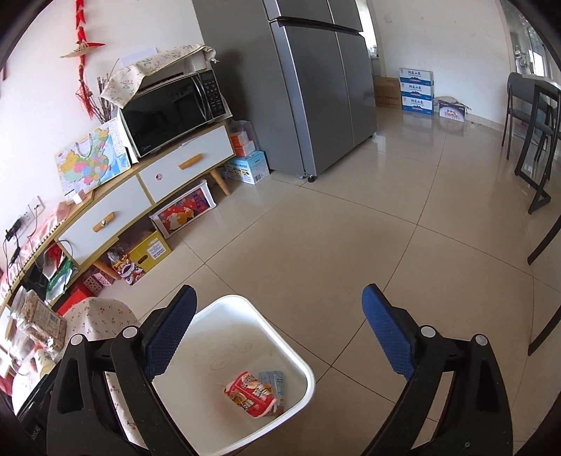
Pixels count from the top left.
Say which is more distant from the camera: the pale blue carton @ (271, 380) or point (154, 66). point (154, 66)
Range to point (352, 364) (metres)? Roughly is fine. 0.43 m
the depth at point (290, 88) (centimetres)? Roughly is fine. 77 cm
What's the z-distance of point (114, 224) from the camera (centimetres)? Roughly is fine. 73 cm
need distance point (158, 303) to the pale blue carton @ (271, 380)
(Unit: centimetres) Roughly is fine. 54 cm
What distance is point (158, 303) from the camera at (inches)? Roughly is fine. 27 in
